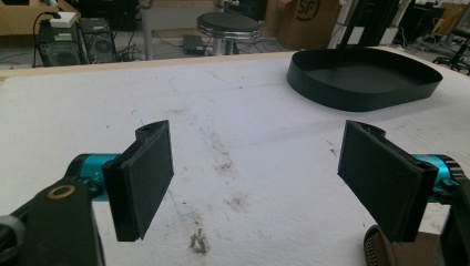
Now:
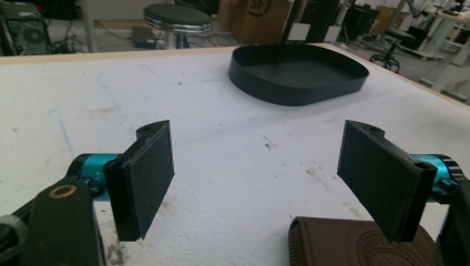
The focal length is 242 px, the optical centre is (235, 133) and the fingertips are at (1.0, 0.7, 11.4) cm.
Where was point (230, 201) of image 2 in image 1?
[299, 203]
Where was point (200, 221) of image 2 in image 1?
[272, 220]
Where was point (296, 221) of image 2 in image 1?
[374, 229]
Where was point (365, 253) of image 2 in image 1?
out of view
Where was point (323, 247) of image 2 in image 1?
[407, 260]
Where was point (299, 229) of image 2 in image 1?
[380, 239]
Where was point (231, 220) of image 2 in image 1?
[302, 222]
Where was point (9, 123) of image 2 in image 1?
[103, 121]
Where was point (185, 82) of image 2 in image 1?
[246, 86]
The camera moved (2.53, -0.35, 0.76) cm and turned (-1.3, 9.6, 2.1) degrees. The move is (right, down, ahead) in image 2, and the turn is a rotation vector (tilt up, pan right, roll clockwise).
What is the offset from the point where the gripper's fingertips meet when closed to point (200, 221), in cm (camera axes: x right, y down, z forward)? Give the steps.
In image 1: (272, 220)
Lens distortion: small
Without the rotation = (272, 220) rotated by (1.3, -9.6, -2.1) degrees = (234, 212)
Disparity in x = 234 − 200 = 34 px
Pixels from centre = 234 − 235 = -1 px
Depth = (focal length × move right − pixels from centre × move ahead) / disparity = (242 × 2.53 − (-1) × 0.76) / 34 = (612.26 − (-0.76)) / 34 = 613.02 / 34 = 18.0 cm
Right of the camera = (x − centre x) × depth / focal length = (200 − 235) × 18.0 / 242 = -2.6 cm
Down from the camera = (y − centre y) × depth / focal length = (221 − 133) × 18.0 / 242 = 6.5 cm
Offset = (right, down, depth) − fingertips = (-2.6, 6.5, 18.0) − (1.0, 0.7, 11.4) = (-3.6, 5.8, 6.6) cm
If I closed now, would that point be between the fingertips? no
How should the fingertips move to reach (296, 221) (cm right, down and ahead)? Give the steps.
In image 1: (374, 229)
Lens distortion: small
Without the rotation = (374, 229) rotated by (1.3, -9.6, -2.1) degrees = (326, 212)
Disparity in x = 326 − 296 = 30 px
Pixels from centre = 326 − 235 = 91 px
Depth = (focal length × move right − pixels from centre × move ahead) / disparity = (242 × 2.53 − 91 × 0.76) / 30 = (612.26 − 69.16) / 30 = 543.1 / 30 = 18.1 cm
Right of the camera = (x − centre x) × depth / focal length = (296 − 235) × 18.1 / 242 = 4.6 cm
Down from the camera = (y − centre y) × depth / focal length = (221 − 133) × 18.1 / 242 = 6.6 cm
Offset = (right, down, depth) − fingertips = (4.6, 6.6, 18.1) − (1.0, 0.7, 11.4) = (3.6, 5.9, 6.7) cm
If I closed now, would that point be between the fingertips? no
